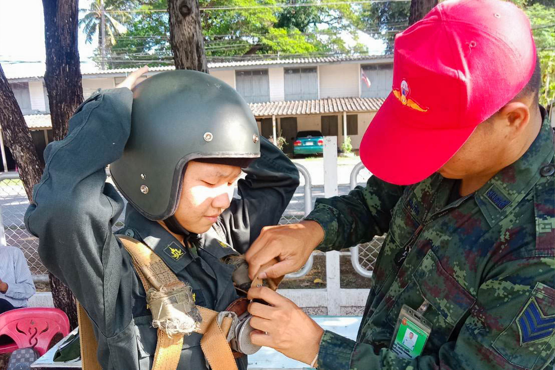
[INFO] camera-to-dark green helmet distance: 1043 mm.
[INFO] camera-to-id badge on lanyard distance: 1009 mm.
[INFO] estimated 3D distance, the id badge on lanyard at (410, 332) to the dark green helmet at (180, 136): 539 mm.
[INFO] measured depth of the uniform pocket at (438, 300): 987 mm.
